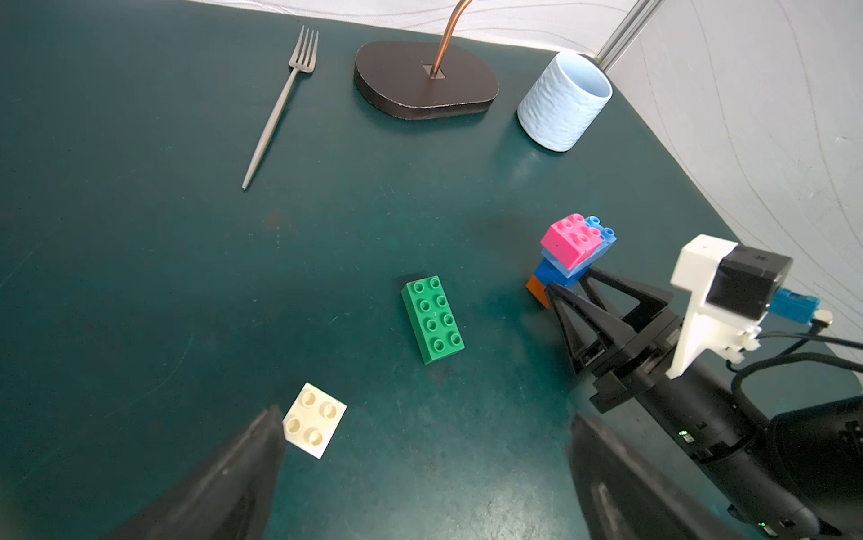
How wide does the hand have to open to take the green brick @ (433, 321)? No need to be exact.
3cm
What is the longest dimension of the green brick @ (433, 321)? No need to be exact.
6cm
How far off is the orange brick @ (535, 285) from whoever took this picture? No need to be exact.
31cm
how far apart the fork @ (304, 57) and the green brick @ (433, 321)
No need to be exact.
33cm
